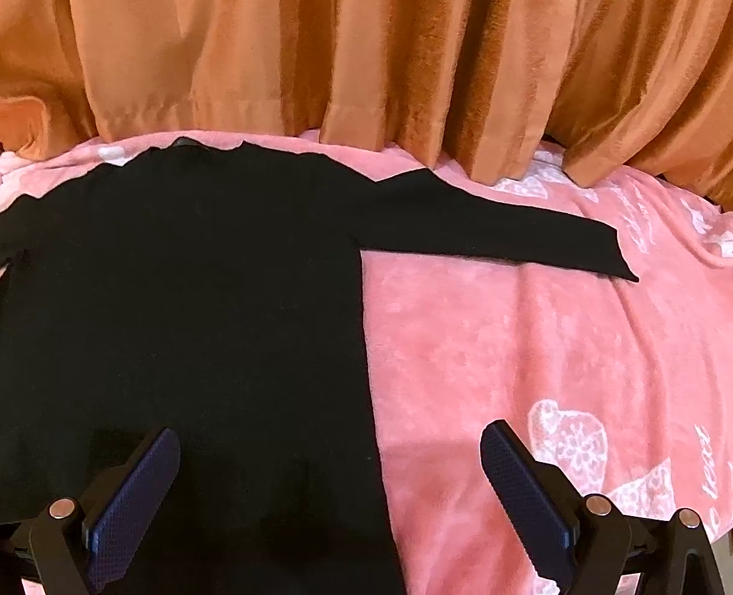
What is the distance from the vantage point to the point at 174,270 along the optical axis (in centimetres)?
32.1

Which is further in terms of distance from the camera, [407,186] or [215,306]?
[407,186]

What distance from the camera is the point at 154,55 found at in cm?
35.6

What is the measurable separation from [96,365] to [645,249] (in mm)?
697

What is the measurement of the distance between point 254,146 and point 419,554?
48.3 centimetres

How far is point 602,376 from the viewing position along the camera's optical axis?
0.304 metres

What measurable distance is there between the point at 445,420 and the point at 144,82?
54.1 cm

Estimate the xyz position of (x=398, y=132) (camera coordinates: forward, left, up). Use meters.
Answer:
(0.499, -0.049, 0.236)

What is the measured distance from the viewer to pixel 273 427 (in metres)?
0.241

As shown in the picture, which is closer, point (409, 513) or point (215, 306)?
point (409, 513)

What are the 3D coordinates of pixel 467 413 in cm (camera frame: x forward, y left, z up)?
(26.8, -7.8, -8.6)

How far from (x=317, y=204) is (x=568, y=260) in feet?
0.967

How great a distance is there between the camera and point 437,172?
485 millimetres

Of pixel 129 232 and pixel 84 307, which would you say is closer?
pixel 84 307

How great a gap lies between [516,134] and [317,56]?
27.8 cm

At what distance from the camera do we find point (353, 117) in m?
0.451

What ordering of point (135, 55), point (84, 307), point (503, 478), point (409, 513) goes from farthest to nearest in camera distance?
point (135, 55), point (84, 307), point (409, 513), point (503, 478)

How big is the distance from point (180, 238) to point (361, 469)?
285 millimetres

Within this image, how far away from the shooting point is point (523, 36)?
326mm

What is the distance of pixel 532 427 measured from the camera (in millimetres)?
258

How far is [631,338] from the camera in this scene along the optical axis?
342mm

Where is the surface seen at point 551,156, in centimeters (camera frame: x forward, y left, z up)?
(56.8, -32.7, 25.0)

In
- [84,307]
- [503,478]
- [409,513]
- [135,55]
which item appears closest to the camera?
[503,478]
